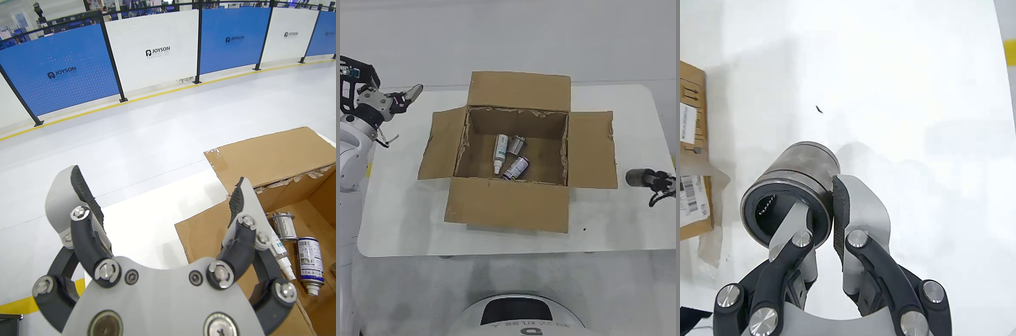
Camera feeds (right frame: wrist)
Query: Has pixel column 968, row 307 got more than 30 centimeters of space between it and the camera? Format: JSON
Result: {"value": false}
Query: Find the distance between pixel column 781, row 127 and the camera. Report lengths in cm. No need to be exact. Format: JSON
Result: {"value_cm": 27}
Query: How far away does pixel column 799, row 127 sit from the point where this was shot? Report lengths in cm. No need to be exact. Format: JSON
Result: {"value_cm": 26}
Query: depth from camera for pixel column 958, row 290
Report lengths in cm. No need to be exact. Format: JSON
Result: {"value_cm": 21}
Query: Depth of the hollow metal cylinder near column 794, row 185 from the viewer? Report lengths in cm. No need to be exact. Format: JSON
Result: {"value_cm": 10}
Query: So how far is pixel column 695, row 293 from the hollow metal cylinder near column 794, row 185? Report lengths in cm. No need to be exact. Format: JSON
Result: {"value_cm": 38}
Query: So how far away from us is pixel column 695, row 293 in this picture? Report lengths in cm. No need to be exact. Format: JSON
Result: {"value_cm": 33}
Query: How far away from the viewer does pixel column 893, row 6 sit? Report lengths in cm. No need to be exact. Format: JSON
Result: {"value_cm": 23}
